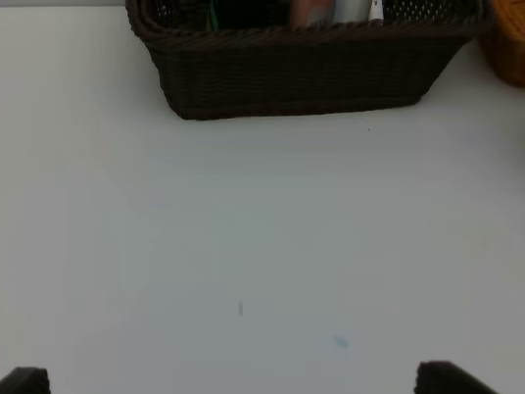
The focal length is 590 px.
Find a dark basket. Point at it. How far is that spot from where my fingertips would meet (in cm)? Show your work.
Where the fingertips would meet: pixel (233, 384), depth ≈ 12.4 cm
Dark basket: pixel (300, 73), depth ≈ 49.0 cm
Ahead = object depth - fingertip depth = 49.0 - 12.4 = 36.6 cm
Right of the fingertips ≈ 6.5 cm
Down from the fingertips ≈ -16.6 cm
Straight-line distance = sqrt(ahead^2 + right^2 + down^2) = sqrt(36.6^2 + 6.5^2 + (-16.6)^2) = 40.7 cm
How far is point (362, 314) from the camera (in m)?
0.426
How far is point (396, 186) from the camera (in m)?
0.496
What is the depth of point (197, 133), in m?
0.520
